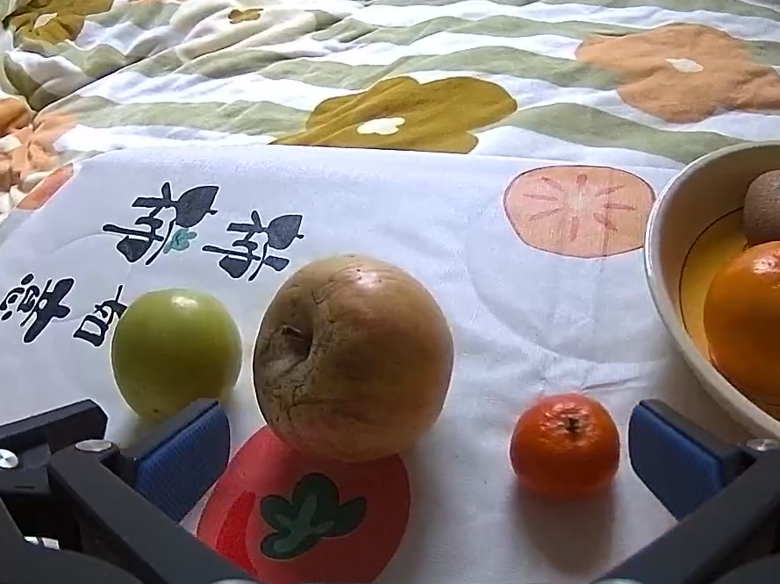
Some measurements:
- Planning a pinch grasp on the large wrinkled apple at column 354, row 348: how wide is it? Reply in plain English.
- Side to side, the width of the large wrinkled apple at column 354, row 348 is about 6.9cm.
- If you measured from the camera, would the large wrinkled apple at column 354, row 348 or the green apple at column 174, row 340 be closer? Reply in plain English.
- Between the large wrinkled apple at column 354, row 348 and the green apple at column 174, row 340, the lens is nearest to the large wrinkled apple.
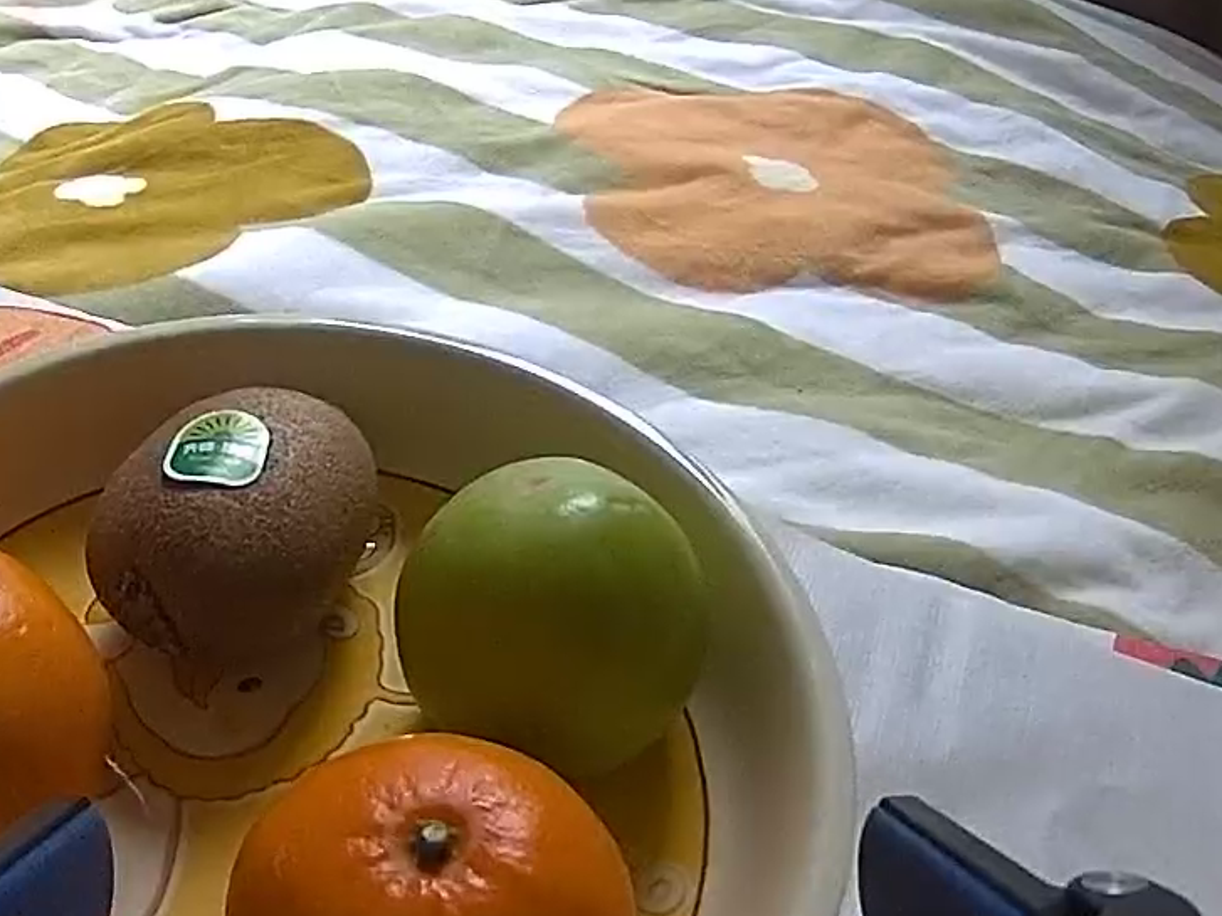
- Planning a pinch grasp on the kiwi: how wide is it? Reply in plain English.
- Side to side, the width of the kiwi is about 4.6cm.
